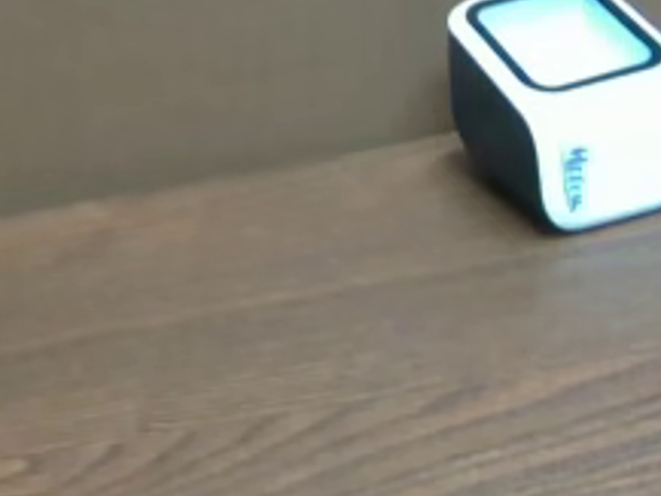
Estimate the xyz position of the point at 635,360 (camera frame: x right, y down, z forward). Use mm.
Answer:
(116, 45, 409)

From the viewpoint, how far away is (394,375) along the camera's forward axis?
0.416m

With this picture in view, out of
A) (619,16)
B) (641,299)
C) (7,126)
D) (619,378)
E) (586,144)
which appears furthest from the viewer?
(7,126)

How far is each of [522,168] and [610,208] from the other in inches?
1.75

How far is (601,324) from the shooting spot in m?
0.433

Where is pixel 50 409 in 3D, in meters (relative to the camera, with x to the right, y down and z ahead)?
(-0.122, 0.070, 0.416)

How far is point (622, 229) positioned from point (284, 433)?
208 millimetres

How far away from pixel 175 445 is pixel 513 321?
0.155 meters

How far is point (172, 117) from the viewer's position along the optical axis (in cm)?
61.1

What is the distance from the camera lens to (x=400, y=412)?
1.287ft

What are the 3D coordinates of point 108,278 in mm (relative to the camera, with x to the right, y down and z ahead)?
(-119, 16, 517)

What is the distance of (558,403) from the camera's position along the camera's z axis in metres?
0.390

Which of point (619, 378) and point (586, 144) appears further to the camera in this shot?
point (586, 144)

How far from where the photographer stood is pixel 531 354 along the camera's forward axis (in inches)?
16.54

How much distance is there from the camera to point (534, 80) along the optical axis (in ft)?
1.639

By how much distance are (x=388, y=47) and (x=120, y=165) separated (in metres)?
0.178

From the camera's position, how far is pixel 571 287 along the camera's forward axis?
46.2cm

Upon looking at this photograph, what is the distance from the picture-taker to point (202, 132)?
2.028ft

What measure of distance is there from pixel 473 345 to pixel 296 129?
0.798 feet

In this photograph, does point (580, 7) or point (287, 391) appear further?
point (580, 7)

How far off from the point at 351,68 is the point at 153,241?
0.163m

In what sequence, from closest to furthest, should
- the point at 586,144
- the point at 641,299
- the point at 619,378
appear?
the point at 619,378 < the point at 641,299 < the point at 586,144

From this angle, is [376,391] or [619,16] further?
[619,16]
